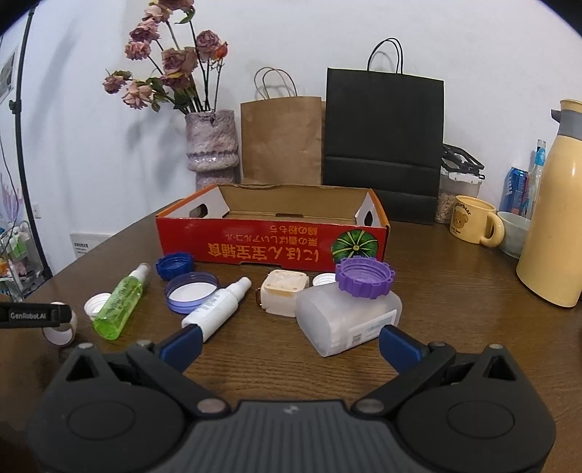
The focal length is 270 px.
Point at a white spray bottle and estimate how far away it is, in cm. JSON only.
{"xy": [218, 307], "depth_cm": 25.2}
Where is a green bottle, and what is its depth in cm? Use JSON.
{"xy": [118, 307], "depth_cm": 24.2}
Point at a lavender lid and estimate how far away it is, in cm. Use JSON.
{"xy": [192, 292], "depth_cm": 31.4}
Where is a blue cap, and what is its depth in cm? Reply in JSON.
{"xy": [175, 265], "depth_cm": 35.8}
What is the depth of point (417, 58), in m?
0.466
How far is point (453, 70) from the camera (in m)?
0.454
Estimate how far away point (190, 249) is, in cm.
37.8
